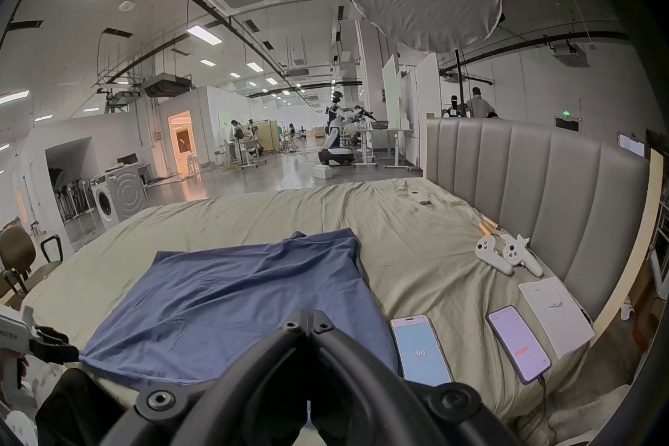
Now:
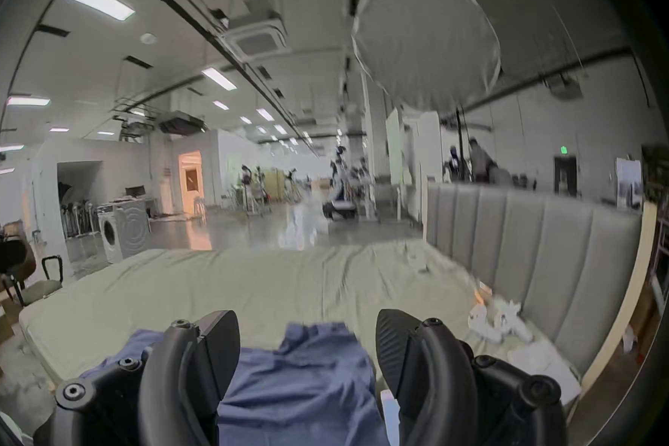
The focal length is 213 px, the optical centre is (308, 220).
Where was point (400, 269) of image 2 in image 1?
[401, 201]
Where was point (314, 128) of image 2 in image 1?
[307, 78]
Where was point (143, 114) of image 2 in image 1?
[127, 83]
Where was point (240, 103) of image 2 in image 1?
[228, 58]
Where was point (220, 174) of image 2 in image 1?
[212, 130]
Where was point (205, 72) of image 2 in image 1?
[189, 30]
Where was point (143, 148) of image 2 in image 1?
[130, 116]
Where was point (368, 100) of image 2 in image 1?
[362, 48]
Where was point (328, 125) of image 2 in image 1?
[322, 74]
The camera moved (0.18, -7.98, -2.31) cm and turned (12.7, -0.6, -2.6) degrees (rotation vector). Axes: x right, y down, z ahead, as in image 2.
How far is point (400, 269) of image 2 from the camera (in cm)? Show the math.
Match in image 1: (401, 201)
Lens distortion: too large to triangulate
Estimated depth ≈ 84.0 cm
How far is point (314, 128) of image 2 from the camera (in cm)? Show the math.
Match in image 1: (307, 78)
Lens distortion: too large to triangulate
Estimated depth ≈ 763.3 cm
